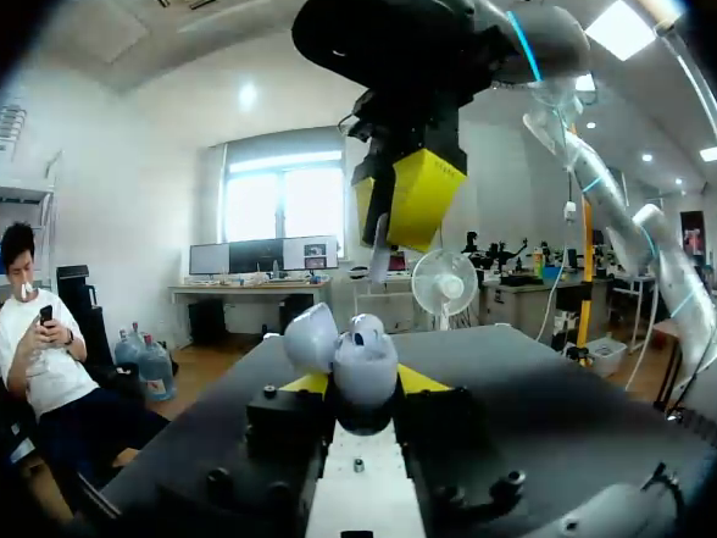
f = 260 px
Distance (the open pale-lavender plastic earbud case at <363, 356>, point <520, 208>) (m)	3.24
viewer distance to point <295, 168> (m)	2.91
lens-to-point <317, 248> distance (m)	2.58
camera-to-open pale-lavender plastic earbud case at <363, 356> distance (m)	0.09
